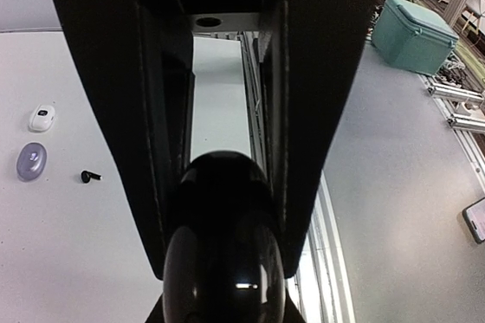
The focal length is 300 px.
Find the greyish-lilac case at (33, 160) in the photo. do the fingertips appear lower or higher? The fingertips are lower in the photo.
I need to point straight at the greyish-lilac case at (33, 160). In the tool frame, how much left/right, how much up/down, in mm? You'd move 300 millimetres left and 128 millimetres down.
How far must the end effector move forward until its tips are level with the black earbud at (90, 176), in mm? Roughly 275 millimetres ahead of the tips.
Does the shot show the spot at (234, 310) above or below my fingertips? The spot at (234, 310) appears below the fingertips in the shot.
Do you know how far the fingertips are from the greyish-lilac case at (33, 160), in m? It's 0.420 metres.
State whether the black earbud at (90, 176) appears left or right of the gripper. left
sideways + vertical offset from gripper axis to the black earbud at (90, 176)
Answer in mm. Move 207 millimetres left and 157 millimetres down.
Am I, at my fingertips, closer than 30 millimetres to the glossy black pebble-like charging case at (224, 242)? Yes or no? no
